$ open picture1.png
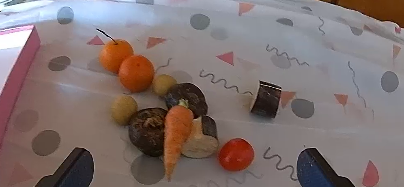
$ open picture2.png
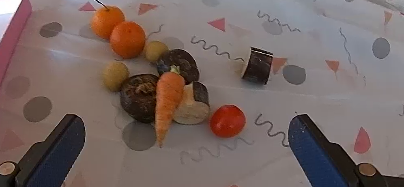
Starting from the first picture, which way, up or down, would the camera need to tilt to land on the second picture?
down

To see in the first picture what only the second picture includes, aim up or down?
down

